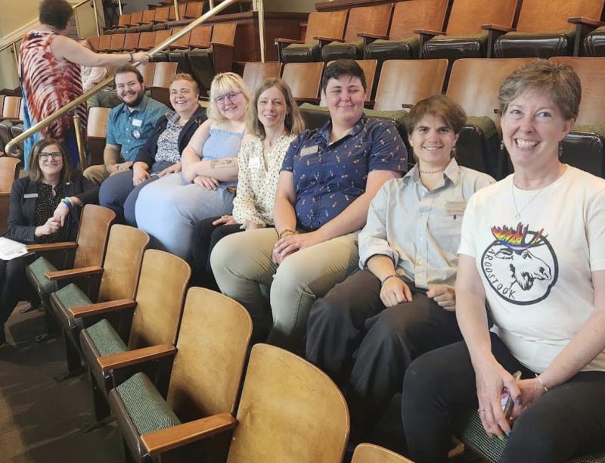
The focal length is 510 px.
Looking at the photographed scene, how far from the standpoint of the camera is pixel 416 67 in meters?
2.13

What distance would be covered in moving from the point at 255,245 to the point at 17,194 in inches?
52.1

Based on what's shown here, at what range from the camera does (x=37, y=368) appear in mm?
1845

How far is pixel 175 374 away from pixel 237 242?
420 millimetres

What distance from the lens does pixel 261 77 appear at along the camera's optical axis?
303 centimetres

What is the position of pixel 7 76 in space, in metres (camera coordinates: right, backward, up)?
(-4.19, -7.20, 2.20)

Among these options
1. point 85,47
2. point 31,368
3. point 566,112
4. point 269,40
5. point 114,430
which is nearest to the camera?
point 566,112

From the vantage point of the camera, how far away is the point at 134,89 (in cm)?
251

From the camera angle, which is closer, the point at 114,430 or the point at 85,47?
the point at 114,430

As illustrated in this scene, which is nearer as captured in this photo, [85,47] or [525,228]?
[525,228]

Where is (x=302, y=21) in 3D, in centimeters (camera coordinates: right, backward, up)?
(0, -418, 173)

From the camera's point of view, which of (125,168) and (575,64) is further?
(125,168)

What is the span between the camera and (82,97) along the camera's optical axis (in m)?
2.50

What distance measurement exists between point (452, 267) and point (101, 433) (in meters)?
1.09

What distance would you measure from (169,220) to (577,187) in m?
1.43

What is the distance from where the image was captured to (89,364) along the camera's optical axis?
142cm

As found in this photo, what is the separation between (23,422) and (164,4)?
664 centimetres

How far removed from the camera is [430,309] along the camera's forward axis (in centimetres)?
109

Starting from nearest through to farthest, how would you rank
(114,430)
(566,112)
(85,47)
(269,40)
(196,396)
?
(566,112), (196,396), (114,430), (85,47), (269,40)

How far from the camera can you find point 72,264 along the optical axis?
7.04ft

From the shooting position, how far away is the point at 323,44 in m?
2.97

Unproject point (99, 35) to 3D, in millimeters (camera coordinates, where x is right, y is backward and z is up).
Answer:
(-2813, -7023, 2719)

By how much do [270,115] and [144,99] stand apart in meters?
1.14
